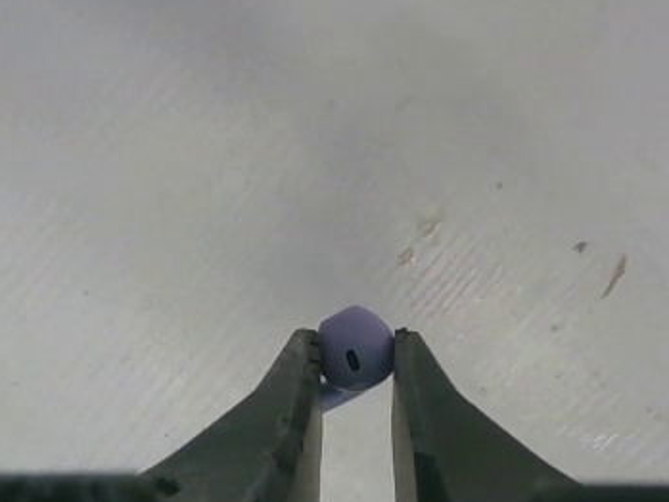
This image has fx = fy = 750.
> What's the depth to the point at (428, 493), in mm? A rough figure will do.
74
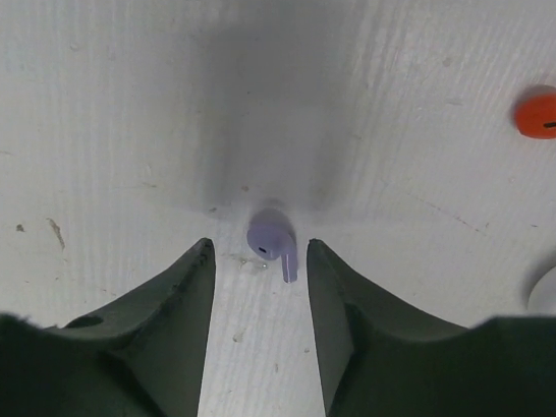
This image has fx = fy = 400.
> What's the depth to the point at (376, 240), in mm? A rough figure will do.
166
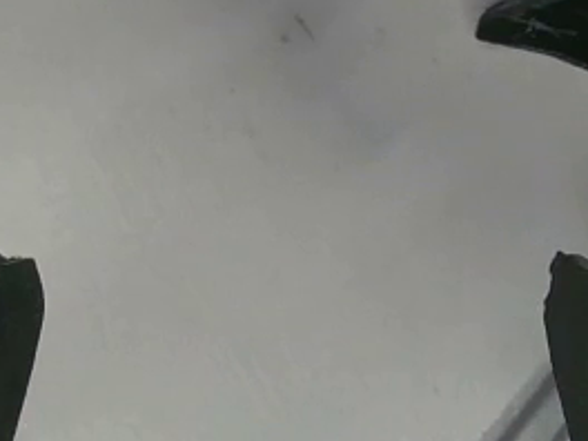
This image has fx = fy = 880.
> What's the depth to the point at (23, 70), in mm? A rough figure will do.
322
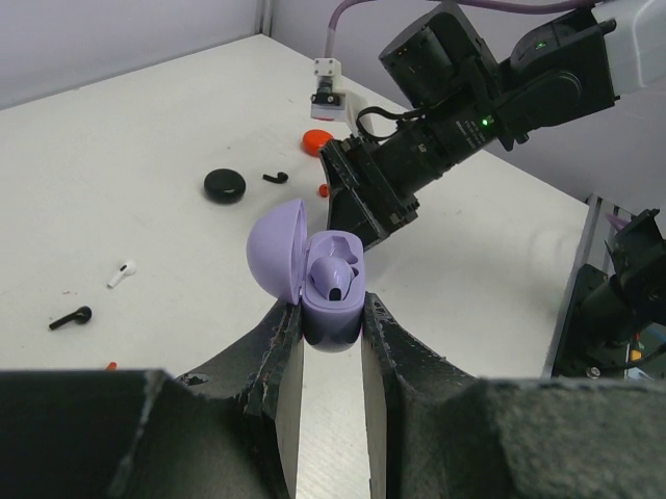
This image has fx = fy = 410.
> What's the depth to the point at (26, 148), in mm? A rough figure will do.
475
